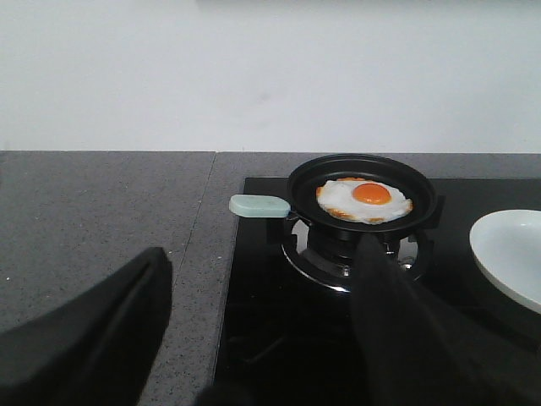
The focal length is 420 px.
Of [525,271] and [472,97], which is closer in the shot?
[525,271]

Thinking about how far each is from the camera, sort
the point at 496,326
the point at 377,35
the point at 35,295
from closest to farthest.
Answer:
the point at 496,326
the point at 35,295
the point at 377,35

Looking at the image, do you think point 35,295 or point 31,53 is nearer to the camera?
point 35,295

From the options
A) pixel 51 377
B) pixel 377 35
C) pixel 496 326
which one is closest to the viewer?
pixel 51 377

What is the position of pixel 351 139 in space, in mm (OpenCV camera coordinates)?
(144, -84, 747)

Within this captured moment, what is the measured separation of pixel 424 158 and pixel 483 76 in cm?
15.8

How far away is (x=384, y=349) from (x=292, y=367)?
30.1cm

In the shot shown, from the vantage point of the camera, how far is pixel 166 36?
0.659 metres

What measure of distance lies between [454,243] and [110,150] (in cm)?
59.3

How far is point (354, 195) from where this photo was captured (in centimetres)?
48.1

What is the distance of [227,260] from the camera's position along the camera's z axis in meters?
0.505

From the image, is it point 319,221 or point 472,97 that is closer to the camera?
point 319,221

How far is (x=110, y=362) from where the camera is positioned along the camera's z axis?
0.082 meters

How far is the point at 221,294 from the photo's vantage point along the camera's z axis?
17.96 inches

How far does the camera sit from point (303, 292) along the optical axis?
17.80 inches

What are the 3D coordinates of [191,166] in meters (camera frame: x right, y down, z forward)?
(-0.136, -0.034, 0.714)

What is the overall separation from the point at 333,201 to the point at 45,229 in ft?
1.266

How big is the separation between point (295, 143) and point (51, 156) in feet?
1.434

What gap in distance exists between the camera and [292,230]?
0.522m

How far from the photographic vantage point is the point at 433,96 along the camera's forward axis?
27.64 inches

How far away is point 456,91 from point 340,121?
19.4 centimetres

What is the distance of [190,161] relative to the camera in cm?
73.0

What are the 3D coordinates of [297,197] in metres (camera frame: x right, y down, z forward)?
(0.031, 0.013, 0.483)
